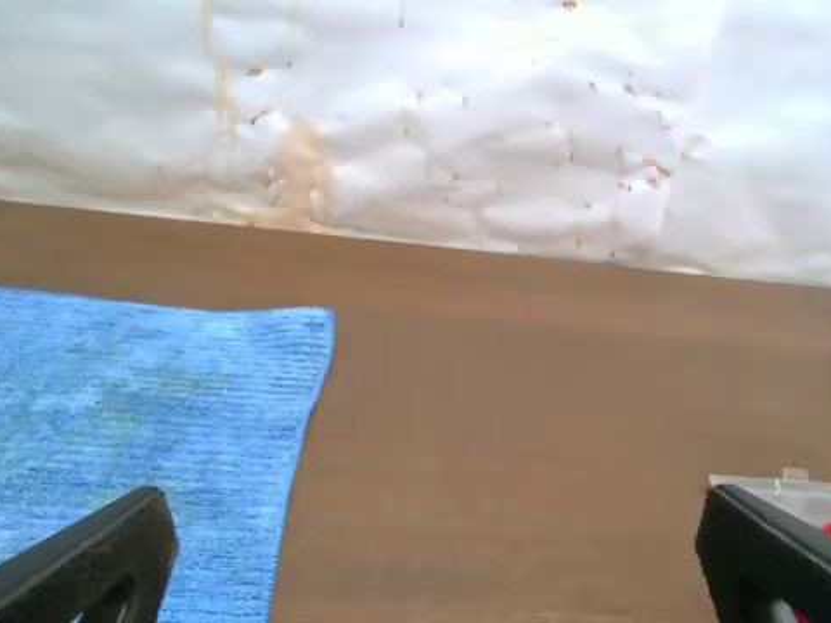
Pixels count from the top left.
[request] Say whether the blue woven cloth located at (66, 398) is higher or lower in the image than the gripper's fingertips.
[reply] The blue woven cloth located at (66, 398) is higher in the image.
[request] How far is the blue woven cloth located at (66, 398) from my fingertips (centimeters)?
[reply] Distance is 33.8 centimetres.
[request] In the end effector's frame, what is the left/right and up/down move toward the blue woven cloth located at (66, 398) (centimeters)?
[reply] Move the gripper 23.7 centimetres left and 13.0 centimetres down.
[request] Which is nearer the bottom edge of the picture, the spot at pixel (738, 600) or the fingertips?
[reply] The spot at pixel (738, 600) is closer to the bottom edge than the fingertips.
